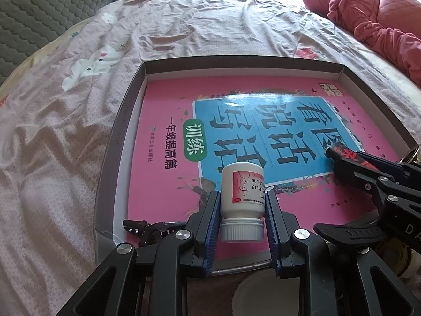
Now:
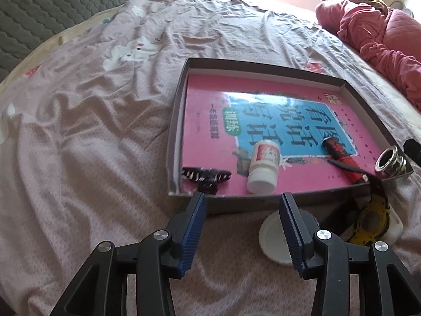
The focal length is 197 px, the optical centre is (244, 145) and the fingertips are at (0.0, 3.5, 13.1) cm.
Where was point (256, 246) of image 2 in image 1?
out of view
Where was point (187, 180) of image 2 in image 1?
[130, 234]
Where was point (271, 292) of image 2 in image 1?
out of view
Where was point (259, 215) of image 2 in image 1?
[231, 280]
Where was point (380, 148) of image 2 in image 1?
[396, 150]
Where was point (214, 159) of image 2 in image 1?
[168, 201]
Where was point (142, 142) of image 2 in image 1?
[89, 181]
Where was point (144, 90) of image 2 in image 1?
[95, 112]
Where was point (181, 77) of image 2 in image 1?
[128, 90]
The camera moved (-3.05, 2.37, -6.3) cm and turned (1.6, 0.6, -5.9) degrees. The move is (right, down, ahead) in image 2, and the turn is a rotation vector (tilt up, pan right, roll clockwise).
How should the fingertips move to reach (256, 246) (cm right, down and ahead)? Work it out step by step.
In image 1: out of view, so can't triangulate
Depth: about 14.6 cm
Right of the camera: about 1.0 cm
Down from the camera: about 8.2 cm
From the fingertips = (right, down, depth) - fingertips = (1.0, 8.2, 14.6) - (0.0, 3.5, 13.1) = (1.0, 4.7, 1.5) cm
Between the fingers? no
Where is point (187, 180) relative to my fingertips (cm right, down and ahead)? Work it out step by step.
In image 1: (130, 234)
Lens distortion: too large to triangulate
Depth: about 16.4 cm
Right of the camera: about -4.9 cm
Down from the camera: about 3.0 cm
From the fingertips = (right, down, depth) - fingertips = (-4.9, 3.0, 16.4) - (0.0, 3.5, 13.1) = (-4.9, -0.5, 3.3) cm
Between the fingers? no
